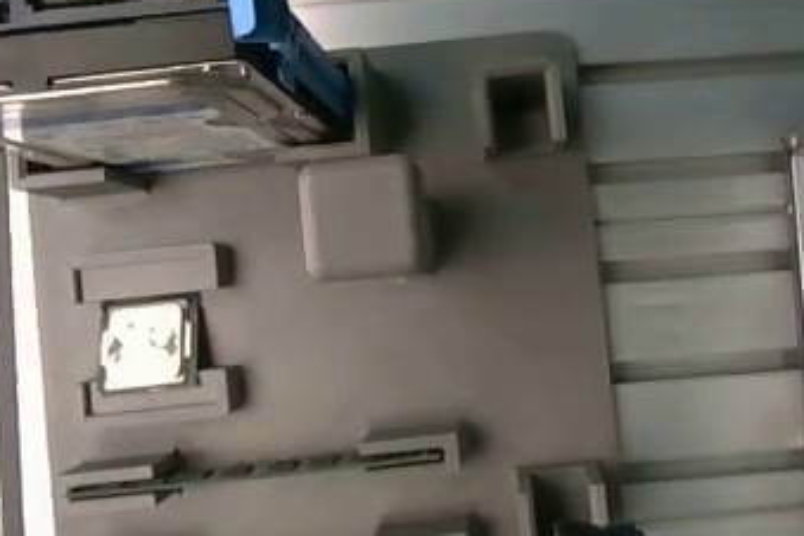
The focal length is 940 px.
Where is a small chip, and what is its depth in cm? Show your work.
Position in the image: (148, 345)
Edge pixels: (100, 345), (195, 345)
Apparent size = 195 - 100 = 95 px
Real size ≈ 3.5 cm
Distance from the camera = focal length · real size / apparent size = 940 · 3.5 / 95 = 34.6 cm
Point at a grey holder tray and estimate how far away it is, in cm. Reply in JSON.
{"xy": [496, 314], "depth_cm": 36.4}
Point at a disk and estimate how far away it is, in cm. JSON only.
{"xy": [138, 84], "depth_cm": 22.5}
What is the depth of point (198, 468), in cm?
35.8
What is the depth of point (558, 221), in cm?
36.7
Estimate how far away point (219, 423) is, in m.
0.36
